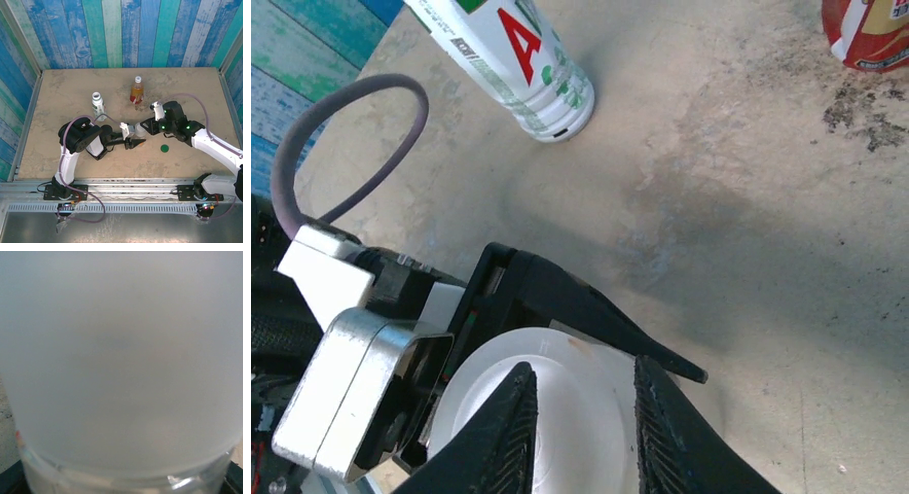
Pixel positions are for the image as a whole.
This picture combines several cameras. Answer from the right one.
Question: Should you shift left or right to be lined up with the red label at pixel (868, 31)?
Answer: right

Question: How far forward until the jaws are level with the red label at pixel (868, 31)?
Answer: 17.0 centimetres

